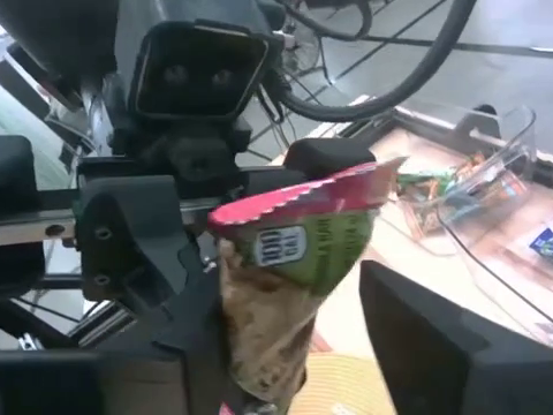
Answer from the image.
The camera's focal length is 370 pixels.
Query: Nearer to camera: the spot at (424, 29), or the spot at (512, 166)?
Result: Of the spot at (424, 29) and the spot at (512, 166), the shallower in depth is the spot at (512, 166).
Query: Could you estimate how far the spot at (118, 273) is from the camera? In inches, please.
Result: Relative to the camera, the spot at (118, 273) sits at a depth of 5.6 inches.
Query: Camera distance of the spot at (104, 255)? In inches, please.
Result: Measured from the camera, the spot at (104, 255) is 5.2 inches away.
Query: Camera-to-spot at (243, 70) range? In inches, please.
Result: Relative to the camera, the spot at (243, 70) sits at a depth of 5.7 inches.
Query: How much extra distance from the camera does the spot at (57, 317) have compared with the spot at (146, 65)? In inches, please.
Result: Seen from the camera, the spot at (57, 317) lies further off than the spot at (146, 65) by about 21.1 inches.
